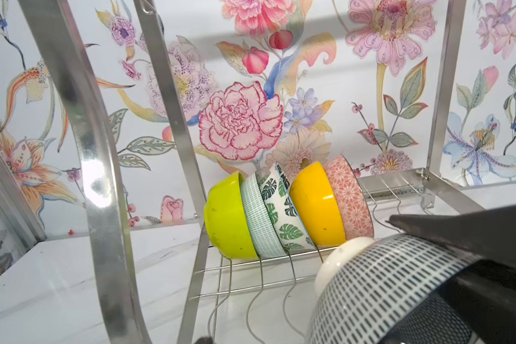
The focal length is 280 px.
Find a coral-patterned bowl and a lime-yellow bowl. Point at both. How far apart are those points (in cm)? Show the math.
Coral-patterned bowl: pixel (357, 221), depth ≈ 33.2 cm
Lime-yellow bowl: pixel (224, 210), depth ≈ 32.1 cm
Difference in the image plane ≈ 15.5 cm
Depth difference = 33.2 − 32.1 = 1.1 cm
Distance = √(difference in the image plane² + depth difference²) = √(15.5² + 1.1²) = 15.5 cm
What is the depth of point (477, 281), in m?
0.096
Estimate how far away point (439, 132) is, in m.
0.434
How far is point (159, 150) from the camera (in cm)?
52.4
